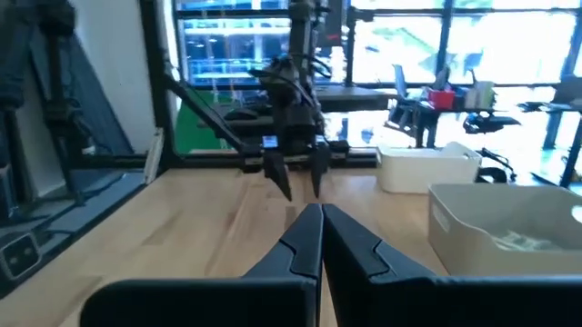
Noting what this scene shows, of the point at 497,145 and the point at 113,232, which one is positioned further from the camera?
the point at 497,145

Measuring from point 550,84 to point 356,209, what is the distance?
4.317m

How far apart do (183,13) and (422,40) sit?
9.208 feet

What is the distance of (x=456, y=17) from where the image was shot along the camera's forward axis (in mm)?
3424

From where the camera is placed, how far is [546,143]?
11.811 ft

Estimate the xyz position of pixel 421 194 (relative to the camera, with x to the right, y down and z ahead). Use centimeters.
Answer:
(25.7, 6.6, 60.7)

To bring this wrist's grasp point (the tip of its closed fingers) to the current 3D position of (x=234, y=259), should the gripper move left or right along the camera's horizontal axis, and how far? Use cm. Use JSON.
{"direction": "left", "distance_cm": 9.7}

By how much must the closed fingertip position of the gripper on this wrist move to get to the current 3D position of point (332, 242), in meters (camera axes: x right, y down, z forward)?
(-0.001, 0.004, -0.026)

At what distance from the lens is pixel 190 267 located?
1.272 feet

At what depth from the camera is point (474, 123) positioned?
3085 mm

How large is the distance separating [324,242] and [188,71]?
3784 mm

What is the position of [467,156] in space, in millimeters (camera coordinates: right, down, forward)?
(374, -14, 641)

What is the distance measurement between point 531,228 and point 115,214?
69.4cm

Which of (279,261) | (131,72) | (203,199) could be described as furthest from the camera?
(131,72)

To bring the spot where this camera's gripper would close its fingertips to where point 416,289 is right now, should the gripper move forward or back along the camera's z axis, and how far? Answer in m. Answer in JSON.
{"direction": "back", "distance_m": 0.071}

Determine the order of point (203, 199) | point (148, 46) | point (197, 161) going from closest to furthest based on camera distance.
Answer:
point (203, 199) < point (148, 46) < point (197, 161)

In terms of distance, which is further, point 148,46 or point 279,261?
point 148,46

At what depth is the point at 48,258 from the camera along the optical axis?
0.397 metres

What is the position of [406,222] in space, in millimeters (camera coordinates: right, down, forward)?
(188, 101, 503)

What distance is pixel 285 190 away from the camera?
457mm

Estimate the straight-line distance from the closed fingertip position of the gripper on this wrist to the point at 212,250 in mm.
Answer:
360

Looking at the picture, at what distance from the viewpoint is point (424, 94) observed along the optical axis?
9.000ft

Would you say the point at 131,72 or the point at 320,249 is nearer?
the point at 320,249

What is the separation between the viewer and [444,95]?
2410mm

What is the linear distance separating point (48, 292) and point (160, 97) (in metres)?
0.477

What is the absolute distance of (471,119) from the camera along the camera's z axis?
3089 millimetres

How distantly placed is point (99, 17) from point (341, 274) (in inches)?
140.71
